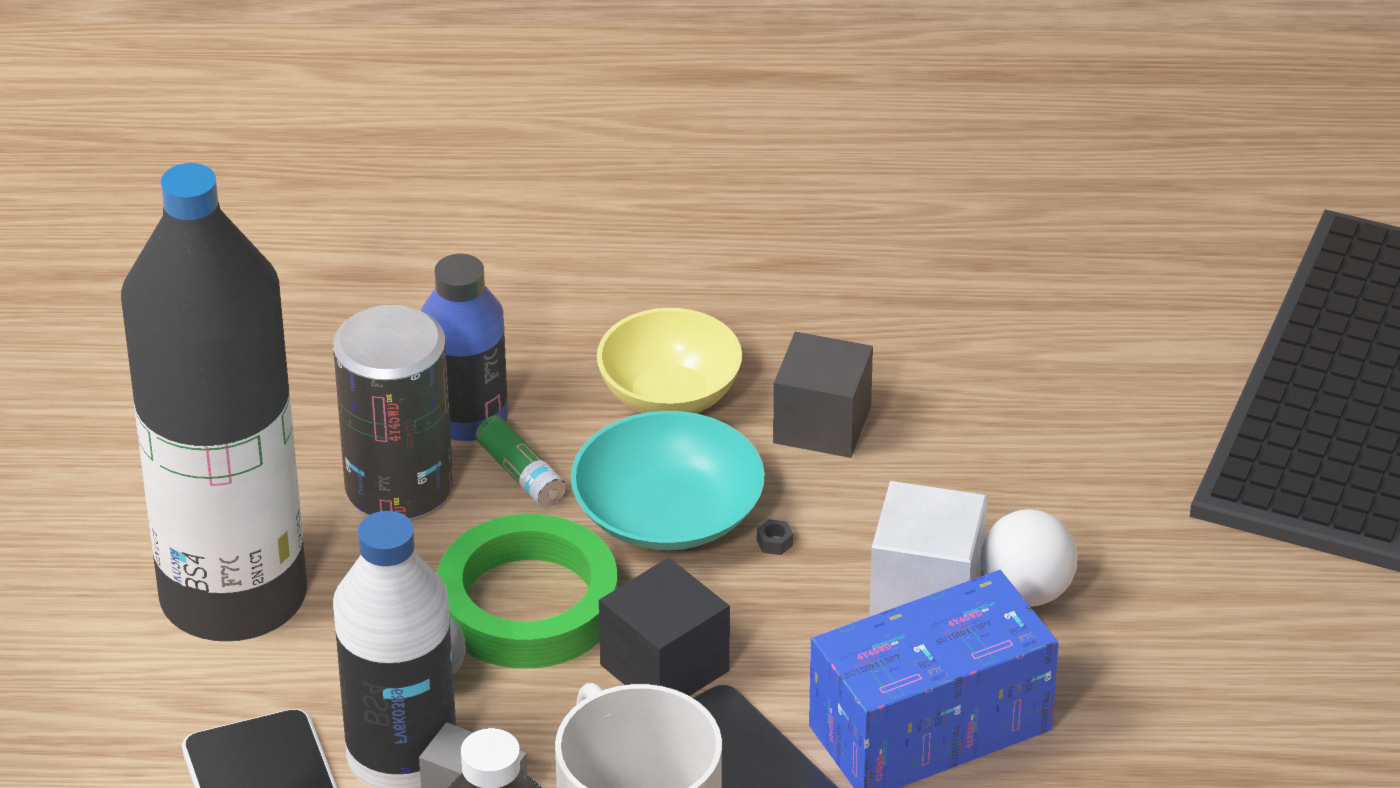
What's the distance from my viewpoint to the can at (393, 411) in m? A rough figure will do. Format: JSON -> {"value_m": 2.5}
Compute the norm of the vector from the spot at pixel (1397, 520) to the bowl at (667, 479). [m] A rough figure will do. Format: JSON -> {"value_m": 0.4}
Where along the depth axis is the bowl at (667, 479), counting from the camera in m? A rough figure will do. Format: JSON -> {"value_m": 2.5}
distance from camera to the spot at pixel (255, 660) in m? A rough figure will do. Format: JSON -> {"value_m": 2.4}
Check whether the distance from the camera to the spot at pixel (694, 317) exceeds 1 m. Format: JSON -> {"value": true}
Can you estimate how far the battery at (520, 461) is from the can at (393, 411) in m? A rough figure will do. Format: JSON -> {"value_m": 0.1}
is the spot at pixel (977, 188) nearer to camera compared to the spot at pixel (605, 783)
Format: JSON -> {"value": false}
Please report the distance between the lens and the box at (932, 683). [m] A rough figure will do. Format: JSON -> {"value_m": 2.3}
